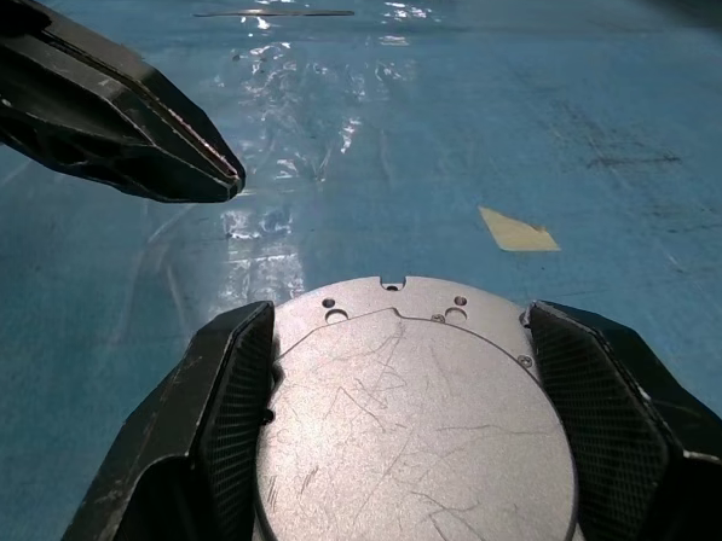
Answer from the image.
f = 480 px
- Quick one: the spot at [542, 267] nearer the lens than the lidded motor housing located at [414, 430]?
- no
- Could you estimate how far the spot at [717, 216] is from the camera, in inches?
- The spot at [717, 216] is at a depth of 8.5in.
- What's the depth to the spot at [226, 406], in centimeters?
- Looking through the camera, the spot at [226, 406] is about 7.0cm away.
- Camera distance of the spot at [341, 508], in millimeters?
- Along the camera's viewing axis, the spot at [341, 508] is 72mm out.
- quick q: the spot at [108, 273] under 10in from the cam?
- yes
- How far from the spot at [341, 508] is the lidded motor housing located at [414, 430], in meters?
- Measured in 3D, the distance from the lidded motor housing located at [414, 430] to the spot at [341, 508] is 0.018m.
